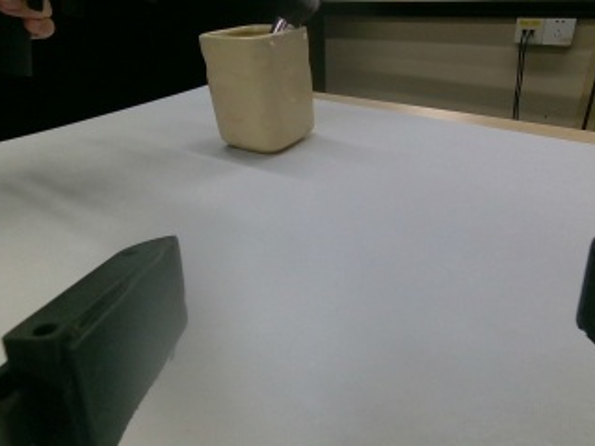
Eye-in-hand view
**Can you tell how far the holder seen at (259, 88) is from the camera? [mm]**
roughly 361 mm

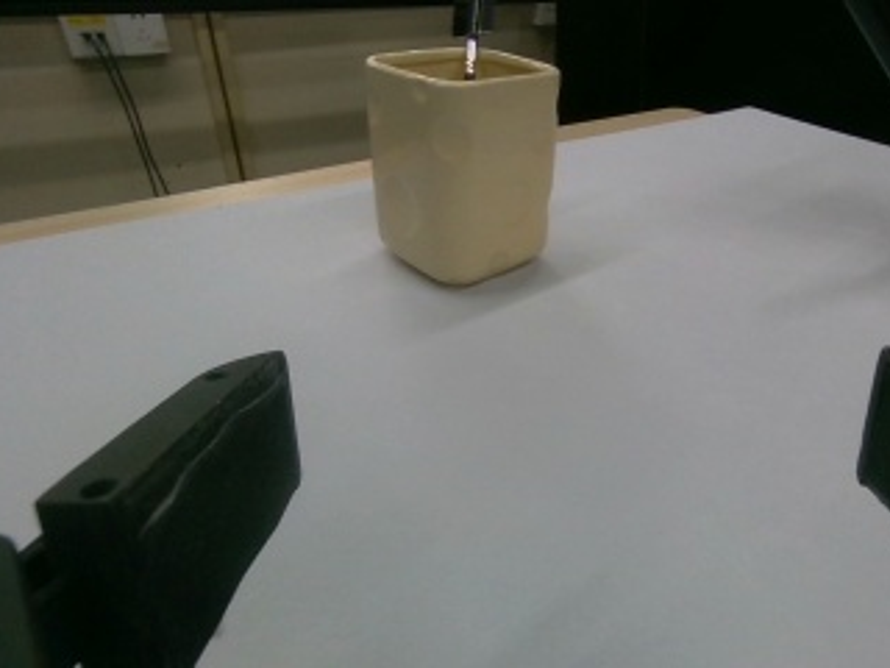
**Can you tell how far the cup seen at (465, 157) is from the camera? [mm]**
roughly 287 mm

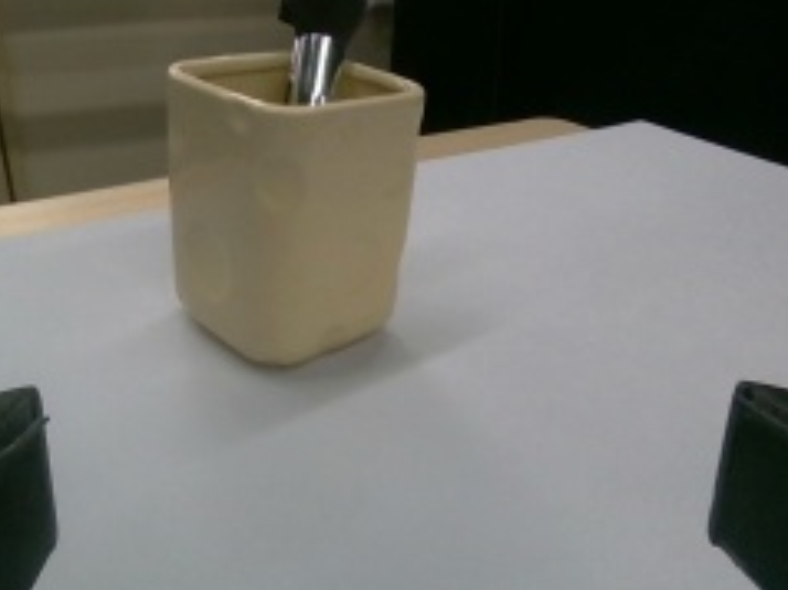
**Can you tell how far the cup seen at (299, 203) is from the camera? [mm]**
roughly 255 mm

